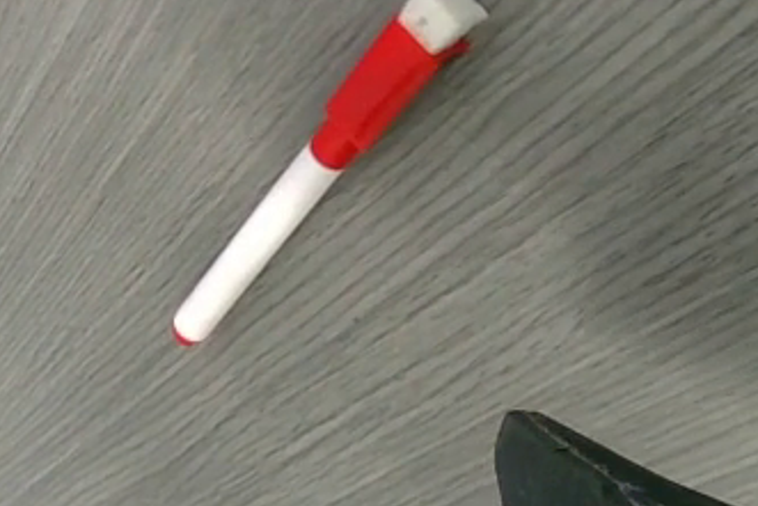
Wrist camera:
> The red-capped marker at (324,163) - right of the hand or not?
yes
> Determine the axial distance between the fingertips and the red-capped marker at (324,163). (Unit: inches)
2.0 inches
